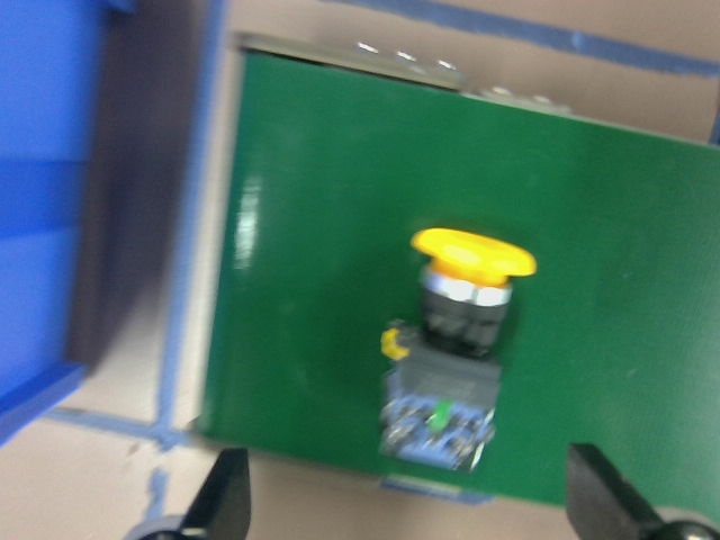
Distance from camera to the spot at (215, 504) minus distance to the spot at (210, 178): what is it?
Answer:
-145mm.
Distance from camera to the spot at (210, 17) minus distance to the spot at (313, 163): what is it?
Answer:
57mm.
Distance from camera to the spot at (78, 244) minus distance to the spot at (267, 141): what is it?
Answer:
72mm.
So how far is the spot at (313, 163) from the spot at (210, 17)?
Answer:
113mm.
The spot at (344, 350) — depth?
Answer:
203mm.
